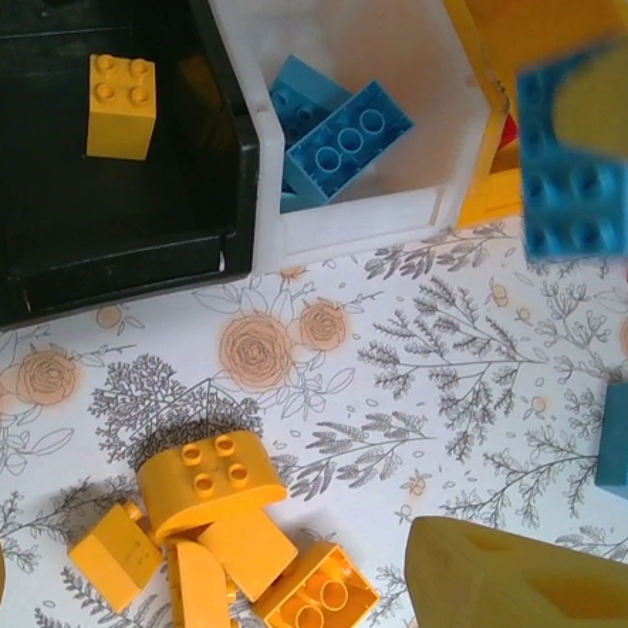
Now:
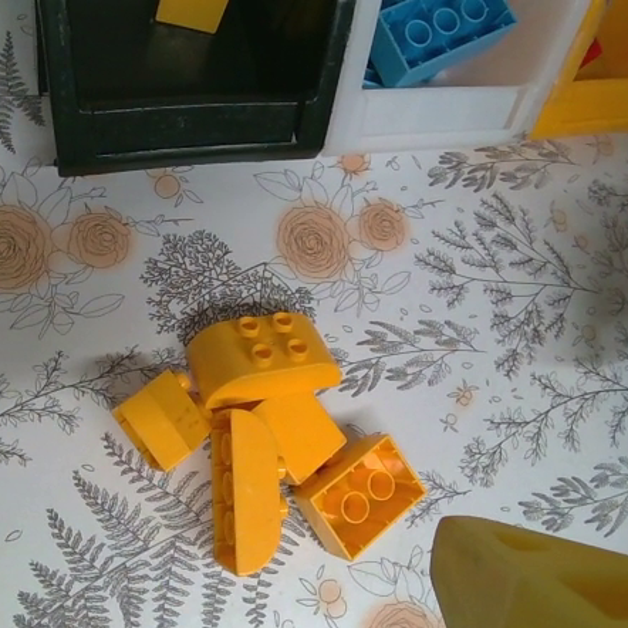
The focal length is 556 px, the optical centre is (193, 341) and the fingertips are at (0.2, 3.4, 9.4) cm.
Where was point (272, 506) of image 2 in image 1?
out of view
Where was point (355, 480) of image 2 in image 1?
[308, 593]
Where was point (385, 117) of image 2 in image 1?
[307, 234]
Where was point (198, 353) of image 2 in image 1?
[146, 481]
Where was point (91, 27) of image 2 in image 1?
[26, 171]
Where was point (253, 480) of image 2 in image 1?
[203, 612]
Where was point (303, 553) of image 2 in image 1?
out of view
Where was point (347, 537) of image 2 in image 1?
out of view
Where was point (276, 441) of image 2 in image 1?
[224, 567]
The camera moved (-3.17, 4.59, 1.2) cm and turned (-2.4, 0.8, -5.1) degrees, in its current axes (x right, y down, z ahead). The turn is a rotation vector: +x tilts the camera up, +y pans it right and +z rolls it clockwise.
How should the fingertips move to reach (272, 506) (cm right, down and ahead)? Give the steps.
Same point in image 1: out of view, so can't triangulate
Depth ≈ 21.6 cm
Right of the camera = (x − centre x) × depth / focal length = (272 − 193) × 21.6 / 556 = 3.1 cm
Down from the camera = (y − centre y) × depth / focal length = (506 − 341) × 21.6 / 556 = 6.4 cm
From the fingertips = (right, down, depth) − fingertips = (3.1, 6.4, 21.6) − (0.2, 3.4, 9.4) = (2.9, 3.0, 12.2) cm
Is that point where the fingertips would close? no
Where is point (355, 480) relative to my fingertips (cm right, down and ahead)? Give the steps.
Same point in image 1: (308, 593)
Lens distortion: small
Corrected for the turn = (308, 593) rotated by (2.4, -0.8, 5.1) degrees = (277, 573)
Parallax in y = 573 − 480 = 93 px
Pixels from centre = 573 − 341 = 232 px
Depth = (focal length × move down − pixels from centre × move ahead) / parallax = (556 × 4.59 − 232 × 1.2) / 93 = (2552.04 − 278.4) / 93 = 2273.64 / 93 = 24.4 cm
Right of the camera = (x − centre x) × depth / focal length = (355 − 193) × 24.4 / 556 = 7.1 cm
Down from the camera = (y − centre y) × depth / focal length = (480 − 341) × 24.4 / 556 = 6.1 cm
From the fingertips = (right, down, depth) − fingertips = (7.1, 6.1, 24.4) − (0.2, 3.4, 9.4) = (6.9, 2.7, 15.0) cm
Is that point where the fingertips would close? no
